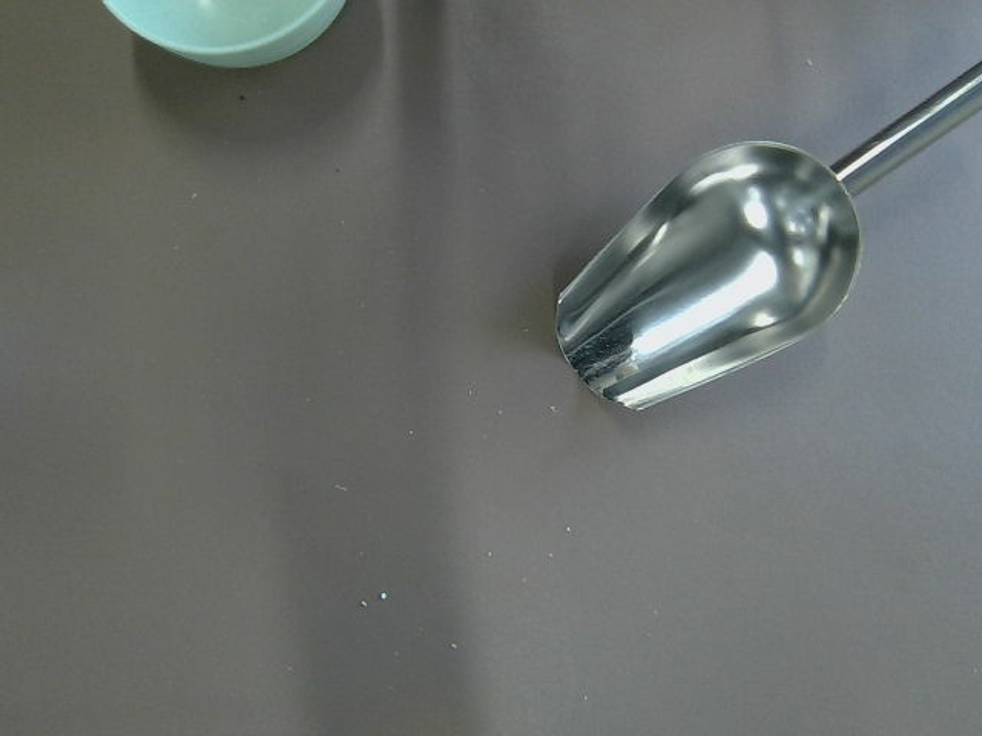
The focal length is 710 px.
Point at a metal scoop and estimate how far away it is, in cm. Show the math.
Location: (738, 259)
Edge pixels: (722, 149), (844, 296)
Size in the image = √((844 - 722)² + (296 - 149)²) = 191 px
Actual size ≈ 9.1 cm
Depth = focal length × actual size / size in the image = 710 × 9.1 / 191 = 33.8 cm
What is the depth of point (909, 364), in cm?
36.2
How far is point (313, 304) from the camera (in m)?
0.38
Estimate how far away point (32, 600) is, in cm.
37.6
